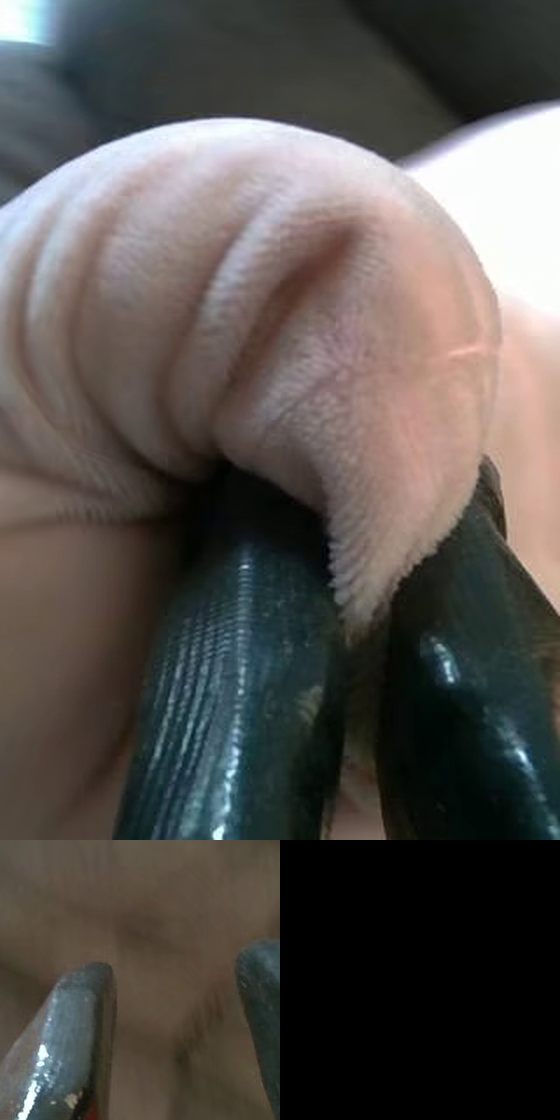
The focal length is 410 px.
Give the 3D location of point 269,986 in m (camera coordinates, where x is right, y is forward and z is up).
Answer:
(0.025, 0.079, -0.001)

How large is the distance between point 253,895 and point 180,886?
8.0 centimetres

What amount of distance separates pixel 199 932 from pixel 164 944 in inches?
1.65

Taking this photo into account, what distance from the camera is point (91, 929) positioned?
1.480 feet

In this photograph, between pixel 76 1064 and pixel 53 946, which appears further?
pixel 53 946

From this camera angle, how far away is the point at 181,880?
42.7cm

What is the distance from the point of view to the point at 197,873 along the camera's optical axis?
1.394 ft

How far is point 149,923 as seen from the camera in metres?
0.449

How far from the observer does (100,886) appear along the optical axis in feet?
1.401

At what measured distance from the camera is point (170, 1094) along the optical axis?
0.534 metres

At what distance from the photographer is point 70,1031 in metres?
0.062

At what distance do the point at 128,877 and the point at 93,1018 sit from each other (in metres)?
0.375

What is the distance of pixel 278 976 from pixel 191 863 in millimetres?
364

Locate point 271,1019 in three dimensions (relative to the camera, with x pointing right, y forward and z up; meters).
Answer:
(0.024, 0.075, -0.007)

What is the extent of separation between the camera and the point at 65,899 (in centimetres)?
43.3

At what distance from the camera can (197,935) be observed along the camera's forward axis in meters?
0.458

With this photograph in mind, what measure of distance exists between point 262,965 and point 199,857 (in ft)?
1.172

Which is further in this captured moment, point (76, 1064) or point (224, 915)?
point (224, 915)

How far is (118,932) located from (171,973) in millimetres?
82

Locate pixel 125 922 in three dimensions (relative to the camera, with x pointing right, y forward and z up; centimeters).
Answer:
(-1.6, 44.8, 6.5)
